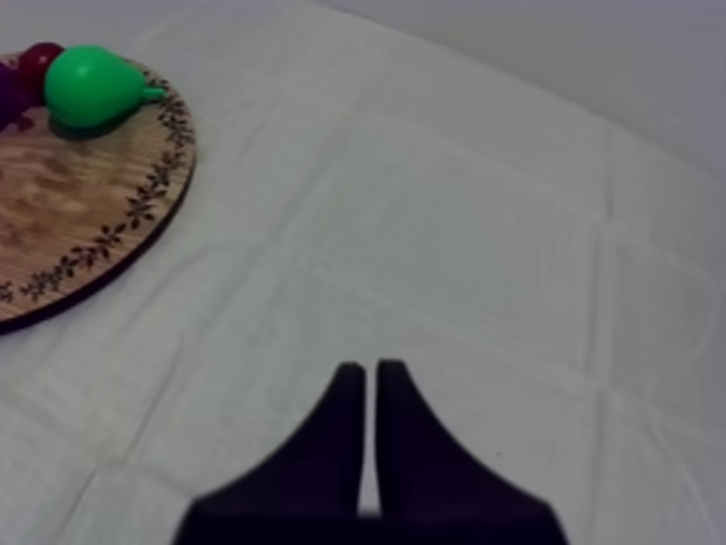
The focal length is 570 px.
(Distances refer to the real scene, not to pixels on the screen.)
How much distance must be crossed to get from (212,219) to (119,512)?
0.198m

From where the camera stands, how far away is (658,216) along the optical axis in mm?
477

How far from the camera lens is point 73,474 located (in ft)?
0.770

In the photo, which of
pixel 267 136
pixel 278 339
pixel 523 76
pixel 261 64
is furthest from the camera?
pixel 523 76

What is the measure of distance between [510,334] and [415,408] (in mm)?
266

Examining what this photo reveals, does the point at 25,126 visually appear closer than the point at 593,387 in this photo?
No

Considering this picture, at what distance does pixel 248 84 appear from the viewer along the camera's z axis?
471mm

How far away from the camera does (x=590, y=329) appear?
1.193 ft

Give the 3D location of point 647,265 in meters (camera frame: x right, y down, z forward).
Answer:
(0.232, -0.006, 0.421)

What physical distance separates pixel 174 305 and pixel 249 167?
13.5cm

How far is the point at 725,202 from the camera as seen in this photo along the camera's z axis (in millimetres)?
531

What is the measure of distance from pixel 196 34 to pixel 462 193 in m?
0.314

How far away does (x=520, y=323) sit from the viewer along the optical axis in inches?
13.96

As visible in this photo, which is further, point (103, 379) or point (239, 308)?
point (239, 308)

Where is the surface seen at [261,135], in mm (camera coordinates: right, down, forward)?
(-80, -107, 429)

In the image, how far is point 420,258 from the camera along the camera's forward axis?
14.71 inches

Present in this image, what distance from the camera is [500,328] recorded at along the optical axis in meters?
0.348

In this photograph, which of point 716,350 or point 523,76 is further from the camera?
point 523,76

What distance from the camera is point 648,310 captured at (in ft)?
1.273

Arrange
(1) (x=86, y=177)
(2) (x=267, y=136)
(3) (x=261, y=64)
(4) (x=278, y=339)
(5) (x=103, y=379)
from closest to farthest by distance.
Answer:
(5) (x=103, y=379) < (4) (x=278, y=339) < (1) (x=86, y=177) < (2) (x=267, y=136) < (3) (x=261, y=64)

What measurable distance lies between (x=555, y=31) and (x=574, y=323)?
35.8 centimetres

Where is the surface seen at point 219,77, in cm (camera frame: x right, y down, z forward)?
(-12.9, -17.4, 47.1)

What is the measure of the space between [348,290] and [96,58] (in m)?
0.261
